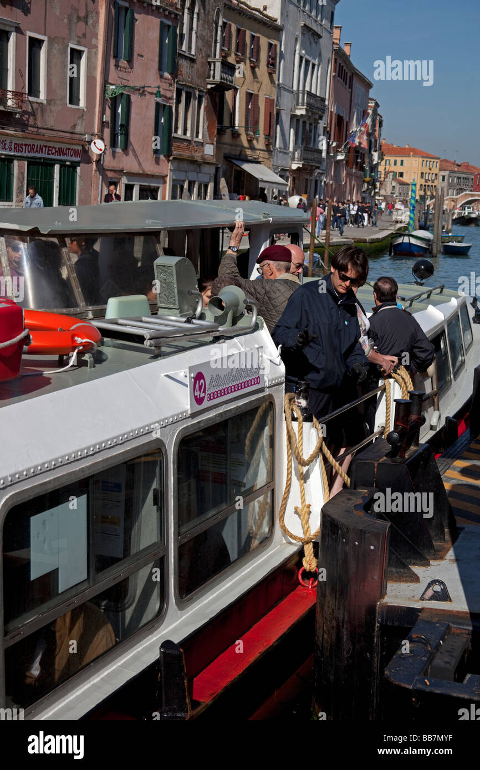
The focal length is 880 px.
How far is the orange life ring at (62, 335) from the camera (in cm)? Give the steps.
Edge pixels: (25, 328), (100, 332)
Actual size ≈ 32.1 cm
Size in the image = √((100 − 25)² + (332 − 328)²) = 75 px
Distance from the camera = focal length × actual size ÷ size in the image = 880 × 32.1 ÷ 75 = 376.6 cm
